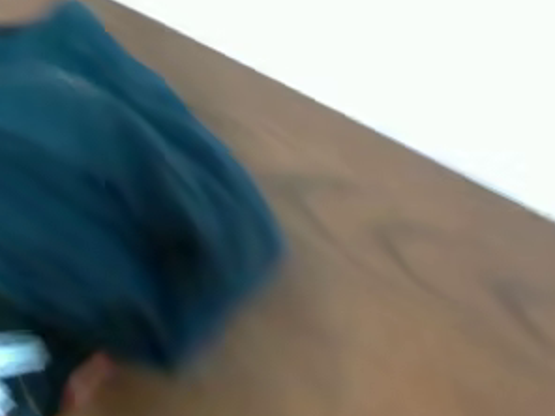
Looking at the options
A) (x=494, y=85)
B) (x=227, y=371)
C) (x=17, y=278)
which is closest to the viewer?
(x=17, y=278)

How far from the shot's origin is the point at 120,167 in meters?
0.28

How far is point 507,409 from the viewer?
454 mm

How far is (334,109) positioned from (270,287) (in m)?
0.18

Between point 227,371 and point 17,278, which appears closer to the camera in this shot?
point 17,278

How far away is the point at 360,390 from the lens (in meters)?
0.42

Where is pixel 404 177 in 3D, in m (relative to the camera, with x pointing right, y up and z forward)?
(0.105, 0.025, 0.527)

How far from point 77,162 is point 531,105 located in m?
0.34

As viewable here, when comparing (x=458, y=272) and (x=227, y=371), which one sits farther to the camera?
(x=458, y=272)

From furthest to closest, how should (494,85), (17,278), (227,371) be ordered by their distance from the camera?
(494,85)
(227,371)
(17,278)

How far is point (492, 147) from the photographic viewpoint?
509 mm

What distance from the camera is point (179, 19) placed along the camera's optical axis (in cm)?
50.6

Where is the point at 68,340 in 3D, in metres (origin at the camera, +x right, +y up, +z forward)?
(-0.105, -0.066, 0.293)

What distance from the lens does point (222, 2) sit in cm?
48.2

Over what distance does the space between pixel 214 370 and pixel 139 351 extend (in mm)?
107

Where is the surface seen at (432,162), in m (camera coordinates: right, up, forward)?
(0.133, 0.039, 0.546)

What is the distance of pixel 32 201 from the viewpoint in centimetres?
27.2

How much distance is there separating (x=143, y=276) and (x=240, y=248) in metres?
0.06

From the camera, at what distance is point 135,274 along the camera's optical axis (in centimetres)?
28.0

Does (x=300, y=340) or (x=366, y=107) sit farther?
(x=366, y=107)

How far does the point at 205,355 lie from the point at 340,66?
0.822 feet

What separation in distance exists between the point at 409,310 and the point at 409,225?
0.244ft

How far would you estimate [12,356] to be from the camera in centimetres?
27.8
